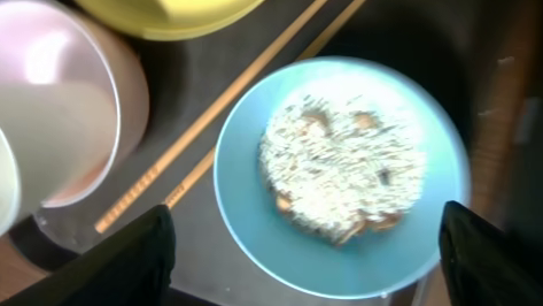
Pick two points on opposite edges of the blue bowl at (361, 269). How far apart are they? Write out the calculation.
Real size ≈ 12.1 cm
Edge pixels: (289, 284), (389, 68)
Size in pixels = √((389 − 289)² + (284 − 68)²) = 238 px
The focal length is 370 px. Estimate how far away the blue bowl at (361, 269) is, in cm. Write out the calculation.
Depth = focal length × real size / size in pixels = 370 × 12.1 / 238 = 18.8 cm
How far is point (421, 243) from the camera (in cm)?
18.8
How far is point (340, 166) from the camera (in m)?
0.21
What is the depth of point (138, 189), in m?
0.26
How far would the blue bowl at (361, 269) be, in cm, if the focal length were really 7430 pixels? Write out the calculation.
Depth = focal length × real size / size in pixels = 7430 × 12.1 / 238 = 377.7 cm
